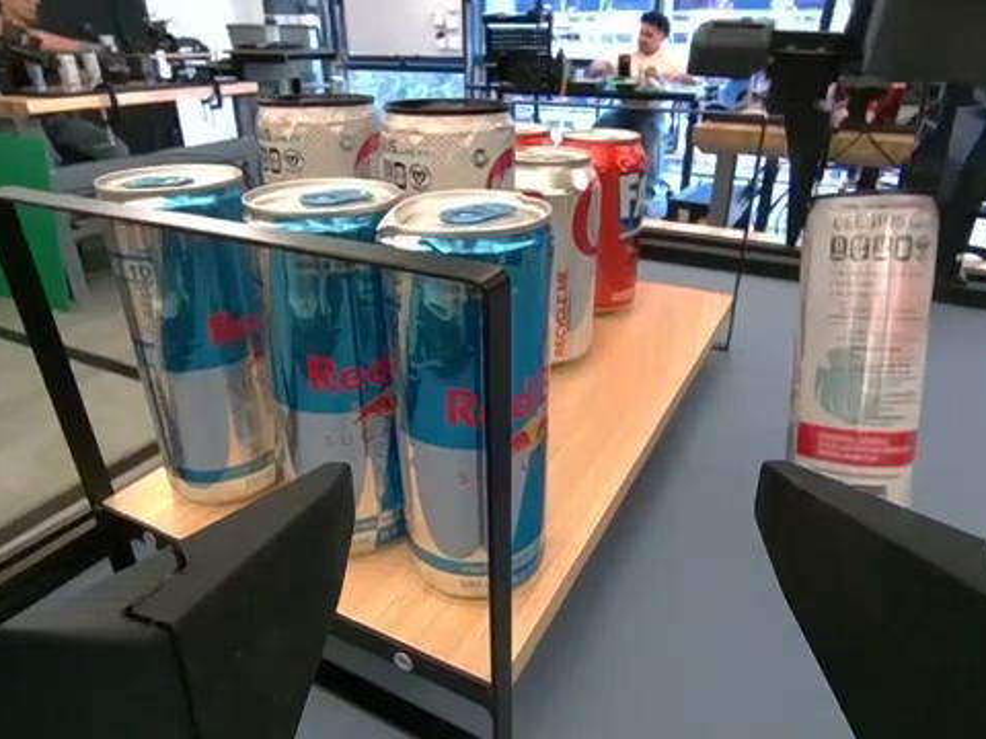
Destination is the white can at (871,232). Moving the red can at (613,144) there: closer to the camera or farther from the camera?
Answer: Closer
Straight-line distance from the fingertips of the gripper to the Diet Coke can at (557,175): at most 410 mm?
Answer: Yes
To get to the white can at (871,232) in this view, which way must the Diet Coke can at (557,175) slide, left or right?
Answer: Right
